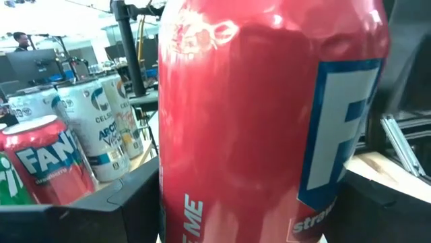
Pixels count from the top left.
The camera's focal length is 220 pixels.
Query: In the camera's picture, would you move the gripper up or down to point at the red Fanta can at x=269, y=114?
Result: up
